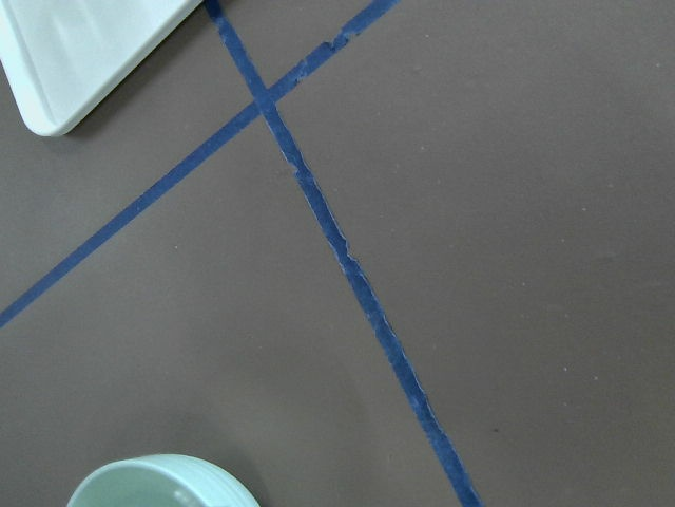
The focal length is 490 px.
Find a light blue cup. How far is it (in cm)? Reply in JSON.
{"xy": [193, 483], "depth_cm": 23.7}
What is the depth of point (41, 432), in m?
0.36
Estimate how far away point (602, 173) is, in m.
0.21
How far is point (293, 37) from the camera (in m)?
0.28
